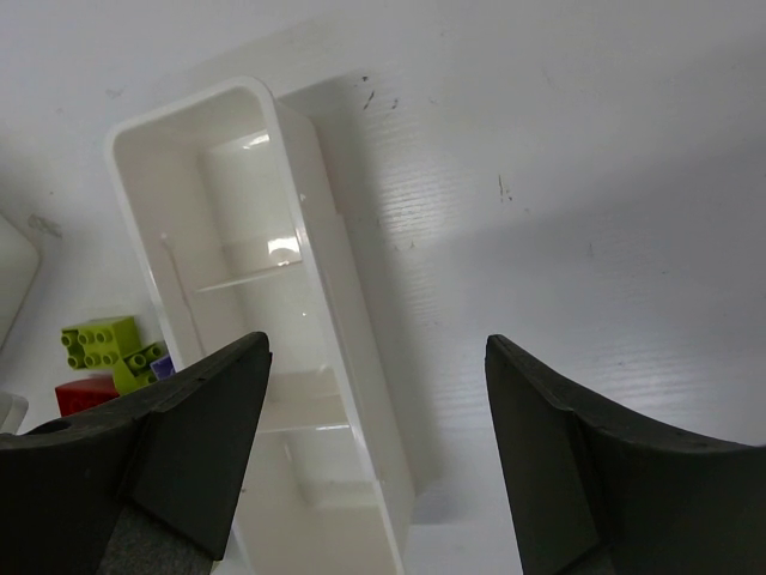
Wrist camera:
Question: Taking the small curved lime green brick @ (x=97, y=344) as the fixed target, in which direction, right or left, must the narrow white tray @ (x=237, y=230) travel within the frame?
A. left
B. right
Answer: A

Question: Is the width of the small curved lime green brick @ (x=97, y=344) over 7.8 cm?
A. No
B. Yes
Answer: A

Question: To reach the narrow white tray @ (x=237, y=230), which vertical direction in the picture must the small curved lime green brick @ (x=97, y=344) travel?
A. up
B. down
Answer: A

